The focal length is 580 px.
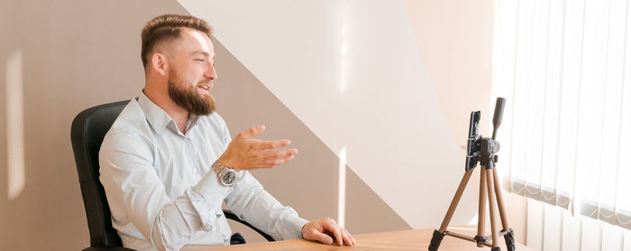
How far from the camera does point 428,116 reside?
3293 millimetres

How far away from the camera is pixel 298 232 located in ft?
6.65

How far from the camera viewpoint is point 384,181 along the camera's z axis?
3.28 metres

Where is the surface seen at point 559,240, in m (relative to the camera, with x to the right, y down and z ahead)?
(1.21, 0.57, 2.88)

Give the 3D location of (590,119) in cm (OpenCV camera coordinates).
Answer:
(120, -3, 253)

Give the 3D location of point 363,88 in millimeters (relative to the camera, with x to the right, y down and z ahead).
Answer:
(264, -200, 3166)

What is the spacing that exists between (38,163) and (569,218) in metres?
2.49

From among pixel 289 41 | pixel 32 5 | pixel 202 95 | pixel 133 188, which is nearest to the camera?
pixel 133 188

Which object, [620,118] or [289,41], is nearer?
[620,118]

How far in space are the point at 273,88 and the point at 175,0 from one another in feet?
2.16

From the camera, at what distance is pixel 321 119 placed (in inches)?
123

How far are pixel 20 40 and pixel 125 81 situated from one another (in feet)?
1.55

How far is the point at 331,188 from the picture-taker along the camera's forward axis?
10.4ft

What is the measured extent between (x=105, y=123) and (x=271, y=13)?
1204mm

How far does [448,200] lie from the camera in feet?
11.0

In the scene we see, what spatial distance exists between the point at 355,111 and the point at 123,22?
1279mm

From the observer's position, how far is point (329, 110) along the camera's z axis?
313 cm

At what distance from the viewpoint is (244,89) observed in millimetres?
2957

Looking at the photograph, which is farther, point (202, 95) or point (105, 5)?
point (105, 5)

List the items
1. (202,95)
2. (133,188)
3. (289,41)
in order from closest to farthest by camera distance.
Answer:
(133,188) < (202,95) < (289,41)

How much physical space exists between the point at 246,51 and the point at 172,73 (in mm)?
889

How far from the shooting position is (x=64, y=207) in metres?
2.63

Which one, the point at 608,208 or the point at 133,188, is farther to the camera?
the point at 608,208
